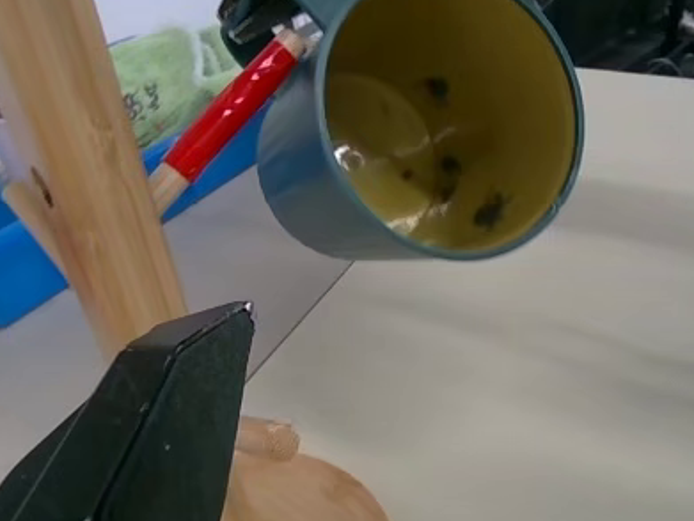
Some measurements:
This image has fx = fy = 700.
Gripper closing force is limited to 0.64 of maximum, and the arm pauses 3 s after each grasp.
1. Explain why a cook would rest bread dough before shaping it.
Resting relaxes the gluten, so the dough stretches and shapes more easily without springing back.
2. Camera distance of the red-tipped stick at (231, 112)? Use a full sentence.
The depth of the red-tipped stick at (231, 112) is 21.4 centimeters.
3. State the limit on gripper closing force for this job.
0.64 of maximum
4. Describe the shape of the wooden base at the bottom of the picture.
The visible part of the wooden base has a rounded, disc-like edge.
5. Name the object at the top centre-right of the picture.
A mug
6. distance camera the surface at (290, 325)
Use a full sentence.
The surface at (290, 325) is at a depth of 42.8 centimeters.
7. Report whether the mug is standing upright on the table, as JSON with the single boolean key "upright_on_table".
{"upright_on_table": false}
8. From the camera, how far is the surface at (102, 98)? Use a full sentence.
Judging by eye, the surface at (102, 98) is 17.6 centimeters from the camera.
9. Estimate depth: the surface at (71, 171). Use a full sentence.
The distance between the lens and the surface at (71, 171) is 17.8 centimeters.
